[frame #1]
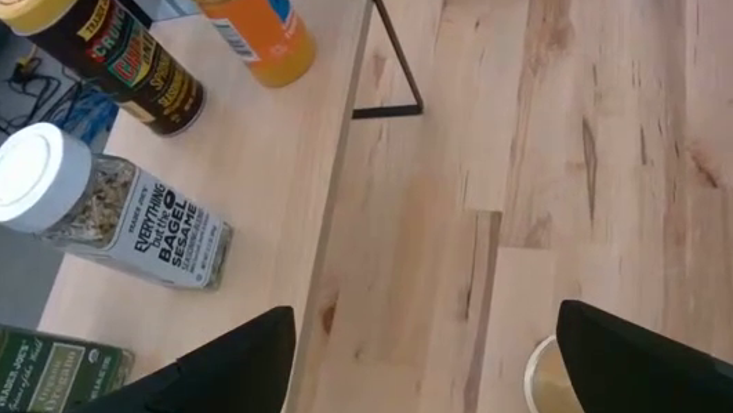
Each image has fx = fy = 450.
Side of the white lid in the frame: left.
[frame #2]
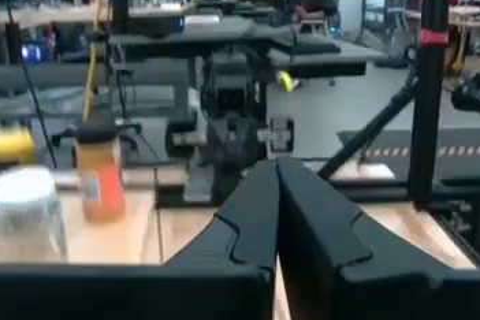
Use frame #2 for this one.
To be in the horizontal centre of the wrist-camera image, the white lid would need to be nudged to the right.
